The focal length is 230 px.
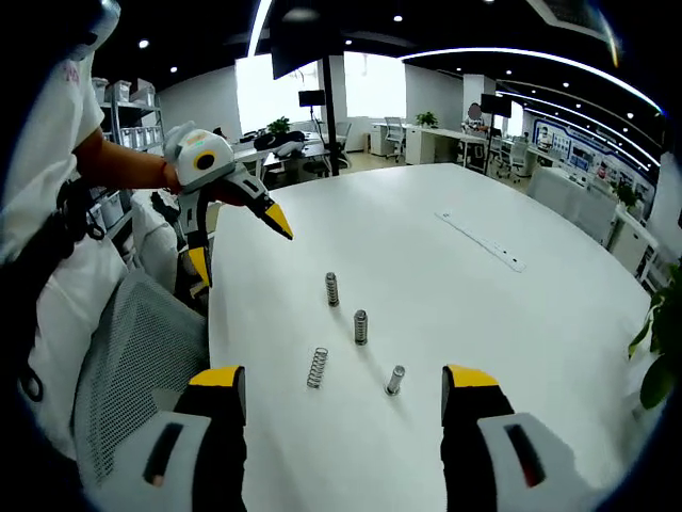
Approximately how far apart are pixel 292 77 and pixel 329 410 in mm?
4999

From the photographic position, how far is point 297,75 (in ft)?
10.558

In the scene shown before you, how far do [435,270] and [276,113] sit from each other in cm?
463.5

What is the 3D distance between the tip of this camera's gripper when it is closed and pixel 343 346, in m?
0.159

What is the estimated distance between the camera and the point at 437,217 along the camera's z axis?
546mm

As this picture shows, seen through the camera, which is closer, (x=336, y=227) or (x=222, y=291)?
(x=222, y=291)

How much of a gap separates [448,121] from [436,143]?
259.1 cm

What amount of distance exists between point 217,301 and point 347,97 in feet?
16.826

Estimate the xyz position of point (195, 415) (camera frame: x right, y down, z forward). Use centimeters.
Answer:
(-7.6, 7.6, 7.5)

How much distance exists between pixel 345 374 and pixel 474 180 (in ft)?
3.140

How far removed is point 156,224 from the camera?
714 millimetres

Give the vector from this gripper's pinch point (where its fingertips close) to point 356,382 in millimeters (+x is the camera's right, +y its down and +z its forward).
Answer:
(9, 76, 111)

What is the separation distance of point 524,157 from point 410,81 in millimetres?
3181

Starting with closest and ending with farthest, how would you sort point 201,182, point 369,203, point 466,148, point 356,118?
point 201,182 → point 369,203 → point 466,148 → point 356,118

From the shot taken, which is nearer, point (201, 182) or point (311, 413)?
point (311, 413)

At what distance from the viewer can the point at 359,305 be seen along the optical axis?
1.088 feet

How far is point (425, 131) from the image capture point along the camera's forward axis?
304.4 cm

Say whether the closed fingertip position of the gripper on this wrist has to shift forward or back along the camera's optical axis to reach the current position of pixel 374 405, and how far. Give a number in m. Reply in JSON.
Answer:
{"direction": "forward", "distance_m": 0.086}

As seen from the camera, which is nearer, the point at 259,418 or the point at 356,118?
the point at 259,418

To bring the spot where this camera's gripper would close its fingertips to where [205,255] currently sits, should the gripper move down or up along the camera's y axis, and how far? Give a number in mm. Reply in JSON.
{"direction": "up", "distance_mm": 72}

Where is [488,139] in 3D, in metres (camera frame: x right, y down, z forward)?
(2.440, -2.128, 2.805)

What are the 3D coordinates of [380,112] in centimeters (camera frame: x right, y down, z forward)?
(83.3, -352.2, 431.0)

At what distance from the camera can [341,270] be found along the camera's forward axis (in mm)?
397

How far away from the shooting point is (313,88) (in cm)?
354.5

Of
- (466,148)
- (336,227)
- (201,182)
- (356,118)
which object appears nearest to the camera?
(201,182)

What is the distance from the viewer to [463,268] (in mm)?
382

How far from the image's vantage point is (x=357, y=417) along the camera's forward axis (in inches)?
7.93
